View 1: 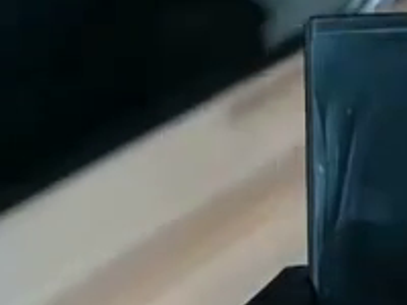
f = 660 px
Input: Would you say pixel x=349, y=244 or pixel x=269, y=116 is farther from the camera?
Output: pixel x=269, y=116
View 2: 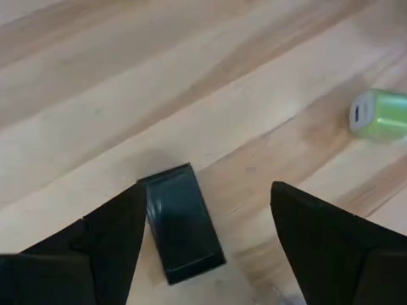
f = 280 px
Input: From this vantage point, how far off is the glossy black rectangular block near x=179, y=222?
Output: 15.7 cm
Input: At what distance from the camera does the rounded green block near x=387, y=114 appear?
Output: 18.9 cm
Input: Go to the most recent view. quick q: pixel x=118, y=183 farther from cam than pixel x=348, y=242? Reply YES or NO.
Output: YES
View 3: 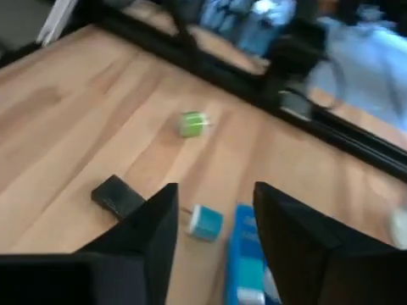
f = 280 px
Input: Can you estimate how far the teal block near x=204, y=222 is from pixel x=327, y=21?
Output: 34.7 cm
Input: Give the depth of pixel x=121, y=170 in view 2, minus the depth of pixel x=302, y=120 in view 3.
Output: -32.5 cm
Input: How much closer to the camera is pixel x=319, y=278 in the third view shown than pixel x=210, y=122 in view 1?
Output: 34.6 cm
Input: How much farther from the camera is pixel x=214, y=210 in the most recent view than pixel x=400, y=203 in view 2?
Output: 14.1 cm
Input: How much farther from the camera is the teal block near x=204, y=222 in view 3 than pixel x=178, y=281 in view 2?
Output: 14.3 cm
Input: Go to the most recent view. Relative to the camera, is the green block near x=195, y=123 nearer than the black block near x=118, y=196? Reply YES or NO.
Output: NO
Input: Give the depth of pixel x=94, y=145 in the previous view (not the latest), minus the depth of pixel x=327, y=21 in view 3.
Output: -23.6 cm
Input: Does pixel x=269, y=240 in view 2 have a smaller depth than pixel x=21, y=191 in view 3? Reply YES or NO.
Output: YES
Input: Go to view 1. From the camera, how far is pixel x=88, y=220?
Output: 37.9 cm
